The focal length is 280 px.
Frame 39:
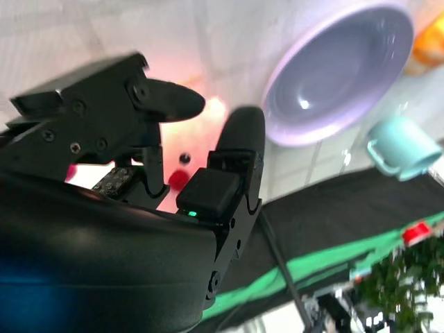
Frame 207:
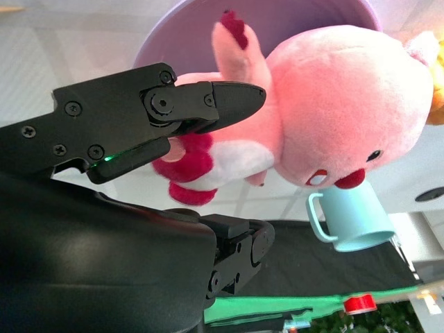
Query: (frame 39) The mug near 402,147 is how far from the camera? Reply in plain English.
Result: In camera coordinates, the mug near 402,147 has a depth of 43.8 centimeters.
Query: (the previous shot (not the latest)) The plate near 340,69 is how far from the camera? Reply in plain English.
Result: The z-distance from the camera to the plate near 340,69 is 34.6 centimeters.
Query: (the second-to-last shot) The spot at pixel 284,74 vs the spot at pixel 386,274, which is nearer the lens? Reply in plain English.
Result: Comparing the spot at pixel 284,74 with the spot at pixel 386,274, the nearer to the camera is the spot at pixel 284,74.
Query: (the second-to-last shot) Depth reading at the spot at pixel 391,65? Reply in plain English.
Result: The distance from the camera to the spot at pixel 391,65 is 33.4 centimeters.
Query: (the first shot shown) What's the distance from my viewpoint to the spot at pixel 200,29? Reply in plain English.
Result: The spot at pixel 200,29 lies at roughly 24.3 centimeters from the camera.
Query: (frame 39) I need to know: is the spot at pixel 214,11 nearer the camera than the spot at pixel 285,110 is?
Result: yes
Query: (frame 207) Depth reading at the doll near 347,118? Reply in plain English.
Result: The scene depth at the doll near 347,118 is 14.0 centimeters.
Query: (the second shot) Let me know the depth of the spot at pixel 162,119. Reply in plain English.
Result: The spot at pixel 162,119 has a depth from the camera of 8.2 centimeters.
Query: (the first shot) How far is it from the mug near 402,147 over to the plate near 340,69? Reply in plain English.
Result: From the mug near 402,147 to the plate near 340,69 it is 19.1 centimeters.
